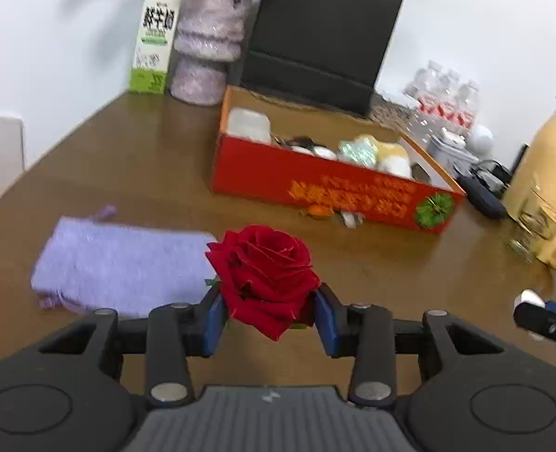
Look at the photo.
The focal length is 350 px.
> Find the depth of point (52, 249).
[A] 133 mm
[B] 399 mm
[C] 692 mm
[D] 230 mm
D
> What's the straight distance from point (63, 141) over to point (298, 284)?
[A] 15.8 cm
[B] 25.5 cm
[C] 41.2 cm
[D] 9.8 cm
C
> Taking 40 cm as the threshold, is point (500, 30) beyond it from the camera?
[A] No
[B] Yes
B
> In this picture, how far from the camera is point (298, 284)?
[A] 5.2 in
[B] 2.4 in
A
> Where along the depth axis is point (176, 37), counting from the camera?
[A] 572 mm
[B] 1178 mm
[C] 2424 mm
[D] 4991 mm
A
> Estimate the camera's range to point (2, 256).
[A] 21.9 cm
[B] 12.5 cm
A
